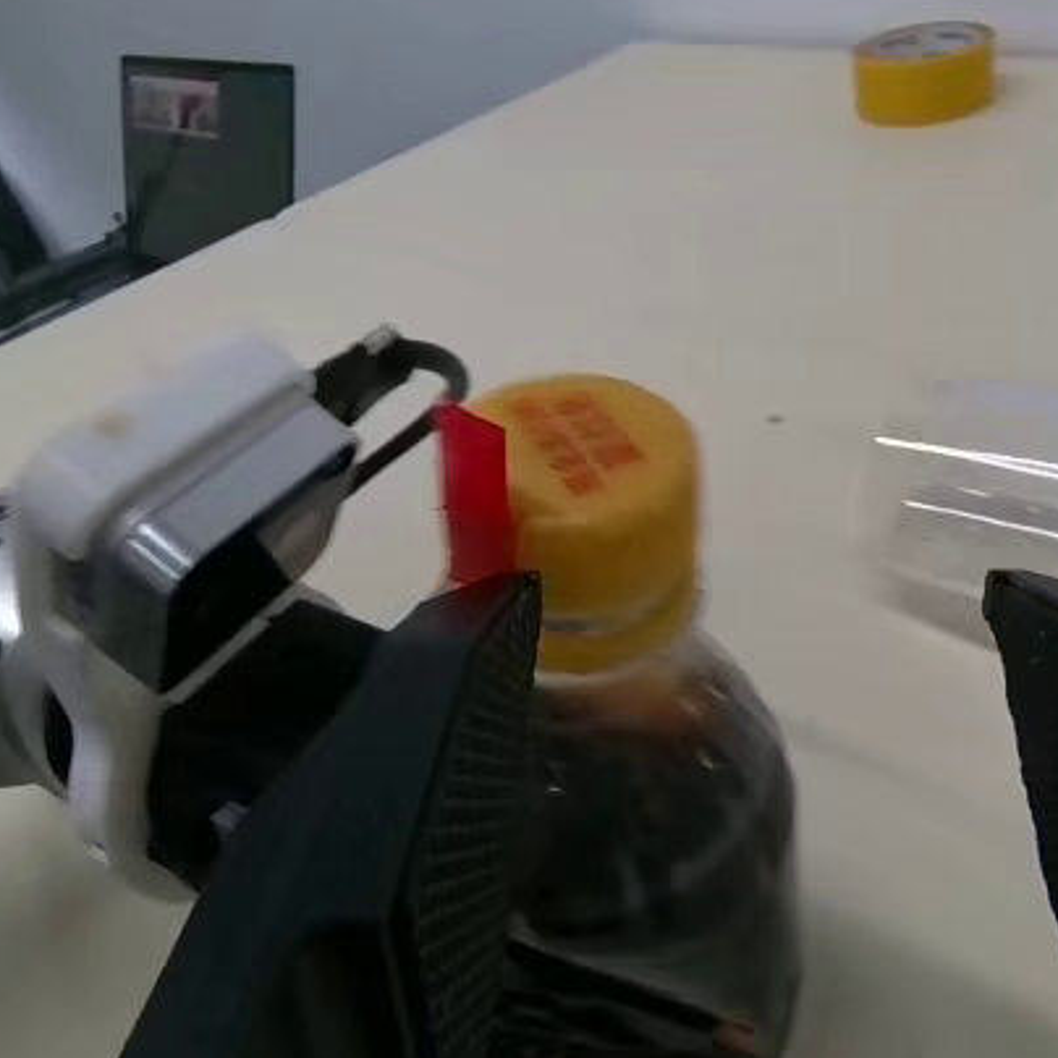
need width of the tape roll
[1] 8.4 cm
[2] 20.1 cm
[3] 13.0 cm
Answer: 1
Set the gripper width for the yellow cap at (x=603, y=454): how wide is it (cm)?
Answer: 2.1 cm
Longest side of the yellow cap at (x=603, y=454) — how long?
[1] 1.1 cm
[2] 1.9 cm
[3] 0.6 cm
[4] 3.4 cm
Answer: 4
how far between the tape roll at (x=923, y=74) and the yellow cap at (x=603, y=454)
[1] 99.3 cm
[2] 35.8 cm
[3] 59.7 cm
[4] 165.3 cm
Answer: 3
